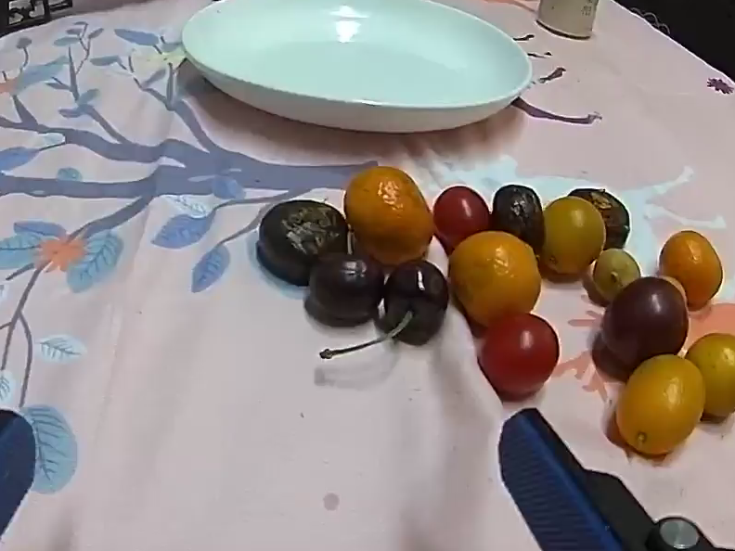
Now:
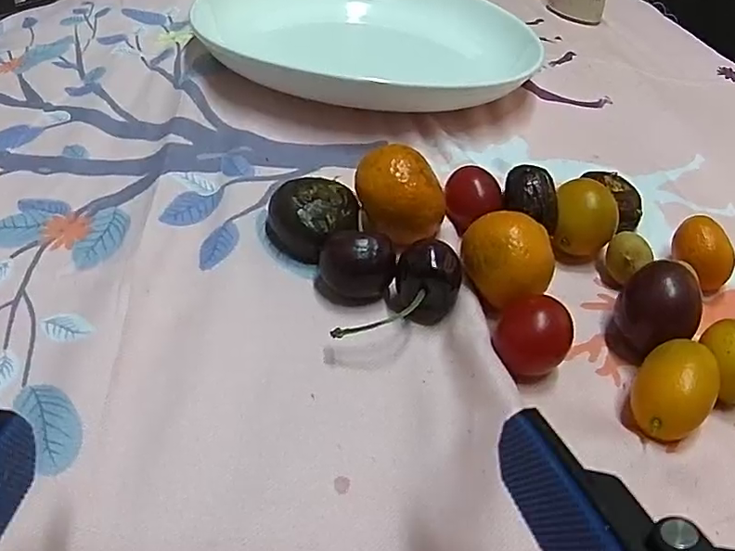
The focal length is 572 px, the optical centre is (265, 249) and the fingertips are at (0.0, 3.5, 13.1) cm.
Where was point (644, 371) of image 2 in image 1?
[630, 386]
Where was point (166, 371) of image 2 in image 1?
[159, 391]
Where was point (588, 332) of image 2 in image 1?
[575, 349]
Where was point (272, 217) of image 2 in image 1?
[262, 239]
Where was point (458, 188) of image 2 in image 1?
[446, 209]
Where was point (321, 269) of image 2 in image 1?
[311, 290]
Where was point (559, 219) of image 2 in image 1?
[545, 238]
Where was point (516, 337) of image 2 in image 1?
[502, 355]
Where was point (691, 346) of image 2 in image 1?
[677, 361]
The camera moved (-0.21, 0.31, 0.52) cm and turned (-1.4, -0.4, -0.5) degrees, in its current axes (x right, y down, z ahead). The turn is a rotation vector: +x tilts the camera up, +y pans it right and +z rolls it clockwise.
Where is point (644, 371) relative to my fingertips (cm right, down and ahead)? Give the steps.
Same point in image 1: (630, 386)
Lens distortion: too large to triangulate
Depth by eye ~ 17.4 cm
Right of the camera ~ 14.0 cm
Down from the camera ~ 4.5 cm
From the fingertips = (right, down, depth) - fingertips = (14.0, 4.5, 17.4) - (0.0, 3.5, 13.1) = (14.0, 1.0, 4.3) cm
Would the fingertips close on that exact spot? no
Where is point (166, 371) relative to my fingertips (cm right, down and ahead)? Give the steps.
Same point in image 1: (159, 391)
Lens distortion: small
Corrected for the turn = (159, 391) rotated by (1.4, 0.4, 0.5) degrees = (163, 375)
Disparity in y = 375 - 371 = 4 px, too small to triangulate
Depth by eye ~ 20.2 cm
Right of the camera = (x - centre x) * depth / focal length = (166 - 265) * 20.2 / 572 = -3.5 cm
Down from the camera = (y - centre y) * depth / focal length = (371 - 249) * 20.2 / 572 = 4.3 cm
From the fingertips = (right, down, depth) - fingertips = (-3.5, 4.3, 20.2) - (0.0, 3.5, 13.1) = (-3.5, 0.8, 7.1) cm
Would the fingertips close on that exact spot? no
